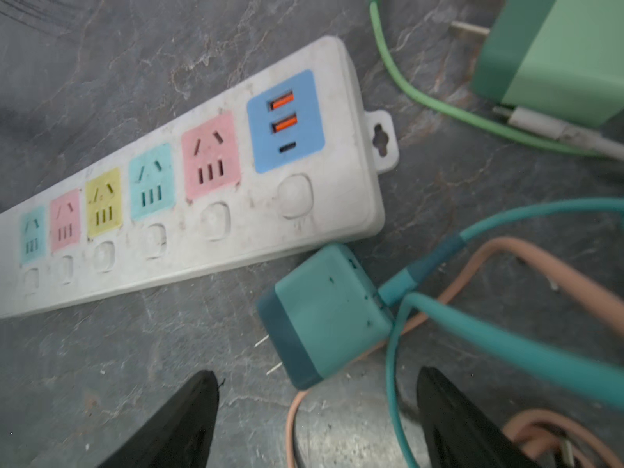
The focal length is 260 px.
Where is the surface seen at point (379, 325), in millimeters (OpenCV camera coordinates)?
(25, 31, 96)

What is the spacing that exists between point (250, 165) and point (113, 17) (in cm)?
22.9

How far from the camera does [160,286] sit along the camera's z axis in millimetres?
179

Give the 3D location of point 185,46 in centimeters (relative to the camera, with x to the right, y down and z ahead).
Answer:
(-8.9, -12.3, 18.6)

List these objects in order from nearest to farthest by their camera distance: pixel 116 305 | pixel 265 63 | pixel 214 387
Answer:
pixel 214 387
pixel 265 63
pixel 116 305

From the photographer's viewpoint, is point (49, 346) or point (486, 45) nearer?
point (486, 45)

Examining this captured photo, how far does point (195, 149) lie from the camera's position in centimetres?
13.3

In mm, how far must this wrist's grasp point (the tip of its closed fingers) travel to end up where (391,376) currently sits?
38

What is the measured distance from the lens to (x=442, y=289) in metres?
0.110

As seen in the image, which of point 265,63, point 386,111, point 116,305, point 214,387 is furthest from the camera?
point 116,305

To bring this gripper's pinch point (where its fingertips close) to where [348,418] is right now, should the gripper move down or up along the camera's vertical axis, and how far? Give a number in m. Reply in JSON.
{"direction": "down", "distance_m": 0.030}

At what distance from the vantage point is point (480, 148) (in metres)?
0.108

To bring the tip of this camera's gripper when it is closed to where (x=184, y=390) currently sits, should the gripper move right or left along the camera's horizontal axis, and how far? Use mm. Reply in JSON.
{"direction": "left", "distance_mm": 42}

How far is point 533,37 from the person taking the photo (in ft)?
0.265

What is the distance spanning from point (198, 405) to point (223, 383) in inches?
3.07

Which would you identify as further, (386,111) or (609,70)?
(386,111)

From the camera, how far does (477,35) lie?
4.37 inches

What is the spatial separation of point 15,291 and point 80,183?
9.9cm

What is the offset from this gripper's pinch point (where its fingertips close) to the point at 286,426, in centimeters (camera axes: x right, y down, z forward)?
(-1.5, 4.1, 3.8)

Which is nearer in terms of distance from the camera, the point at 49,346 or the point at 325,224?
the point at 325,224

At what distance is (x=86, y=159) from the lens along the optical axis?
226 mm

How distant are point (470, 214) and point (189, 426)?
0.400 ft

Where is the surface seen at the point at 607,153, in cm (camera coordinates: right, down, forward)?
(9.9, -2.5, 8.6)

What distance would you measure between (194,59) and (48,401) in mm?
282

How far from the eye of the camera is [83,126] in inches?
9.11

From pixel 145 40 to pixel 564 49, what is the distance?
0.848 ft

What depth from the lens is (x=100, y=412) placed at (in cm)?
19.5
